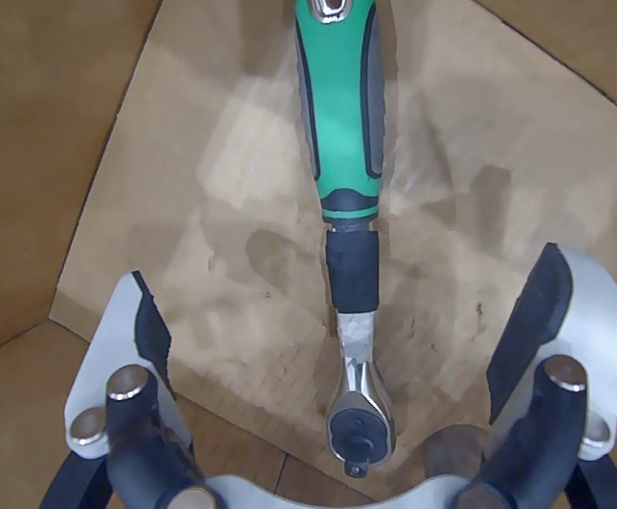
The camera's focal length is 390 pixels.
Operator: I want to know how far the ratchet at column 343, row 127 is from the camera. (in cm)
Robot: Its depth is about 13.7 centimetres.
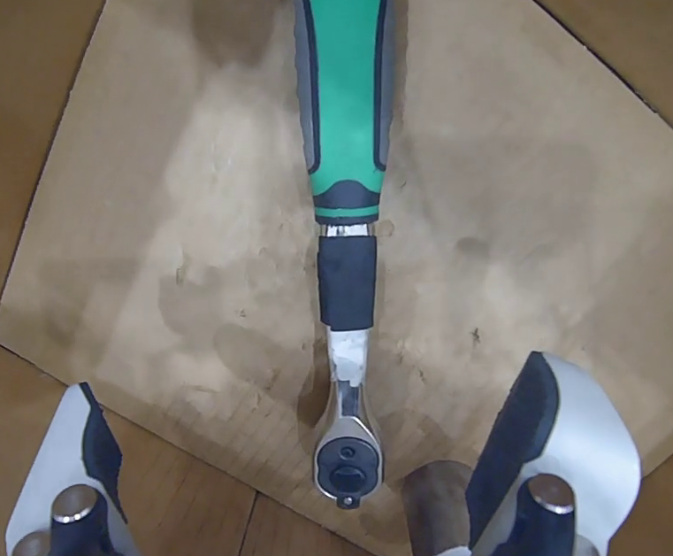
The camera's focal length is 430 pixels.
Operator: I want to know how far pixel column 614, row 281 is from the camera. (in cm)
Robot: Its depth is about 17.3 centimetres.
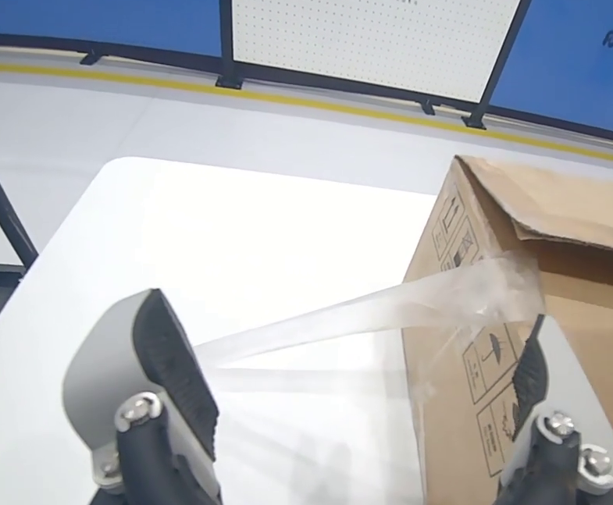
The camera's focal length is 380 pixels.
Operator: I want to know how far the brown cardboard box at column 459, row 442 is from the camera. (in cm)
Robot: Its depth is about 19.7 centimetres.
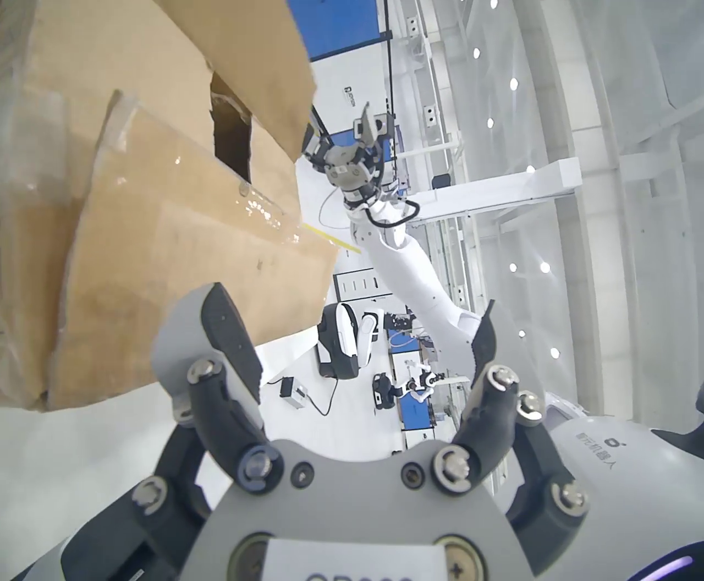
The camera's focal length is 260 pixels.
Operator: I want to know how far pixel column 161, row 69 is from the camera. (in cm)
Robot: Its depth is about 16.3 centimetres.
